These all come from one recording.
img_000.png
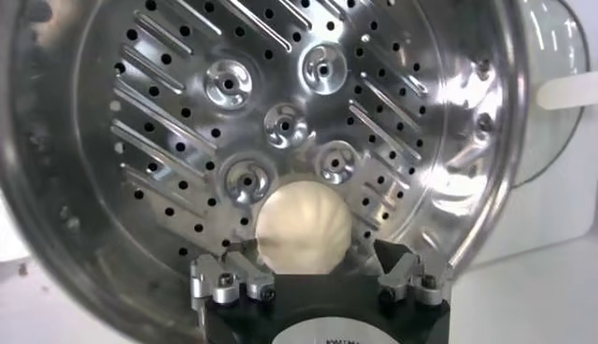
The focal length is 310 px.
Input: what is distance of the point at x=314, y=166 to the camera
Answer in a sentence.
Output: The camera sees the point at x=314, y=166 at a depth of 0.248 m.
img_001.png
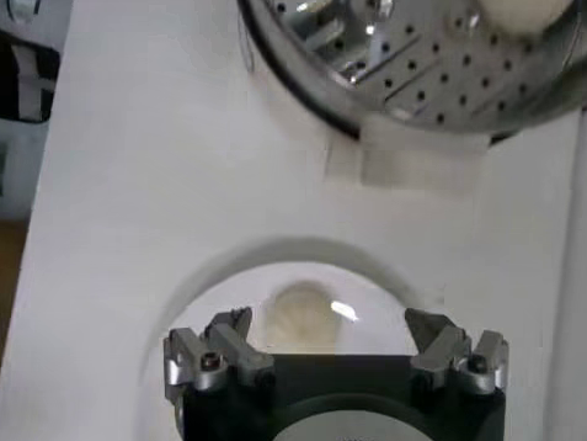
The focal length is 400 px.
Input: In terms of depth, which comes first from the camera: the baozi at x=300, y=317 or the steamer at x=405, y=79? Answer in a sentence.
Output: Of the steamer at x=405, y=79 and the baozi at x=300, y=317, the one nearer the lens is the steamer.
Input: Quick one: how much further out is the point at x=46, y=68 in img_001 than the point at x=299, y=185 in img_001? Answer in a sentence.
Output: Behind the point at x=299, y=185 in img_001, at a greater camera distance, sits the point at x=46, y=68 in img_001, by 0.444 m.
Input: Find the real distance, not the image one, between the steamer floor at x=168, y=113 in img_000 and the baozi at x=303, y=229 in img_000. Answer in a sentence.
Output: Measured in 3D, the distance from the steamer floor at x=168, y=113 in img_000 to the baozi at x=303, y=229 in img_000 is 0.125 m.
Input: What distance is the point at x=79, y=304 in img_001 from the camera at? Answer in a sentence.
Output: The range from the camera to the point at x=79, y=304 in img_001 is 0.415 m.
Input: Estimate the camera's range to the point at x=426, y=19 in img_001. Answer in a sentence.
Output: The distance between the lens and the point at x=426, y=19 in img_001 is 0.308 m.
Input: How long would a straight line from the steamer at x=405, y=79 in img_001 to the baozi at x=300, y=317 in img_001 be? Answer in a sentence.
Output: The straight-line distance between the steamer at x=405, y=79 in img_001 and the baozi at x=300, y=317 in img_001 is 0.257 m.
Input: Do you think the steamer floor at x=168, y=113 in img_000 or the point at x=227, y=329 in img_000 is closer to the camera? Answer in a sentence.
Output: Between the steamer floor at x=168, y=113 in img_000 and the point at x=227, y=329 in img_000, the one closer to the camera is the point at x=227, y=329 in img_000.
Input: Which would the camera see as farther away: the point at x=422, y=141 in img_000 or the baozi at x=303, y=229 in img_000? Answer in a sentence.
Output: Given the point at x=422, y=141 in img_000 and the baozi at x=303, y=229 in img_000, the farther one from the lens is the point at x=422, y=141 in img_000.
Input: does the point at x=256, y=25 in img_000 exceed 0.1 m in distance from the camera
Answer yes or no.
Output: yes
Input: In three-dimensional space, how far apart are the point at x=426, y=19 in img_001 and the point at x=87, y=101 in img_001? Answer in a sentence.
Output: The direct distance between the point at x=426, y=19 in img_001 and the point at x=87, y=101 in img_001 works out to 0.338 m.
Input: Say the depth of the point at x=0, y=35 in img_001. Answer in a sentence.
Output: The picture puts the point at x=0, y=35 in img_001 at a depth of 0.832 m.
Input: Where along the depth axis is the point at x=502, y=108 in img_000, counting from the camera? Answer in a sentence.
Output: The range from the camera to the point at x=502, y=108 in img_000 is 0.210 m.
